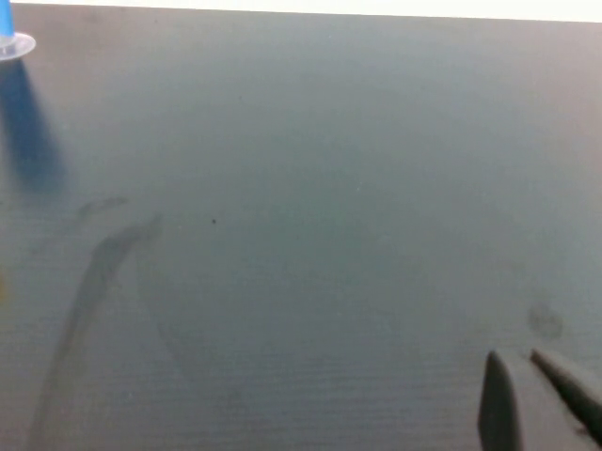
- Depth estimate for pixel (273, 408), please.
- It's about 22.1 centimeters away.
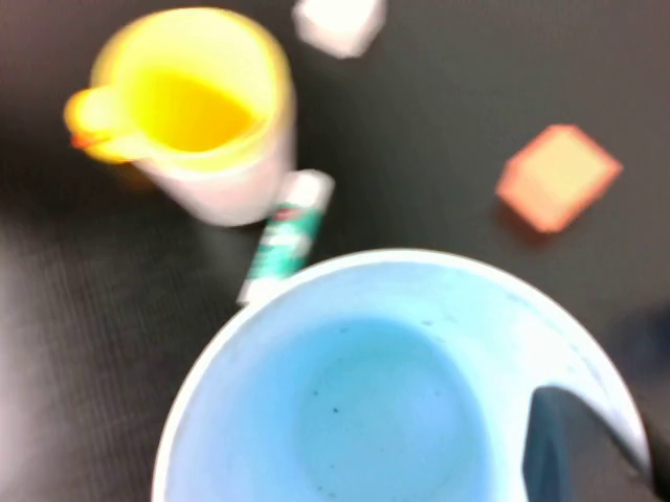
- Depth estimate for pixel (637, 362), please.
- It's about 36.2 centimeters away.
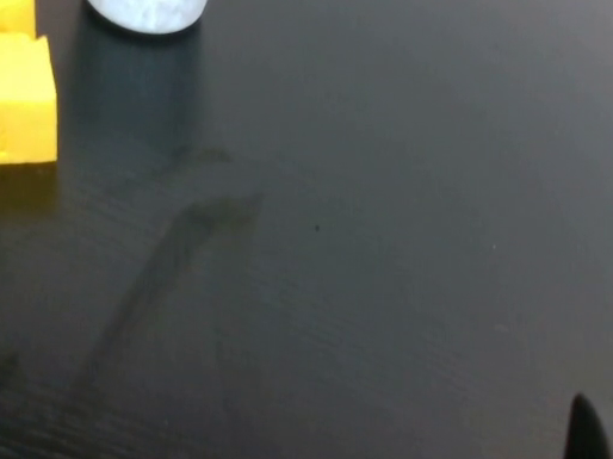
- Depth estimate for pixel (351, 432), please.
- It's about 27.2 centimeters away.
